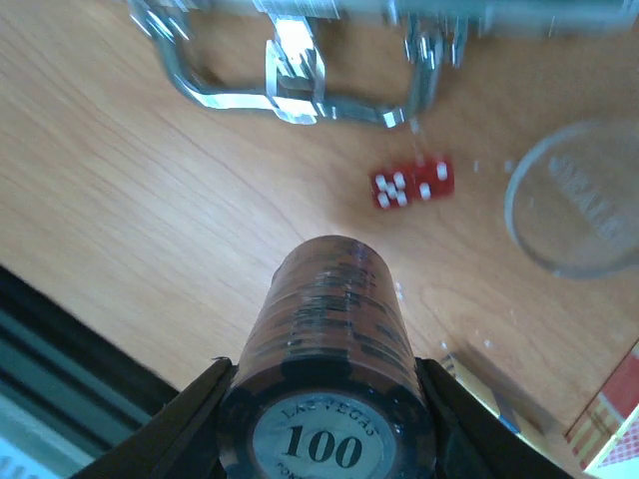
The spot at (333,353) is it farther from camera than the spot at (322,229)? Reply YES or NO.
NO.
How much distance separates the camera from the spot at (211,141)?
6.9 in.
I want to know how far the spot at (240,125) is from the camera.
6.8 in.
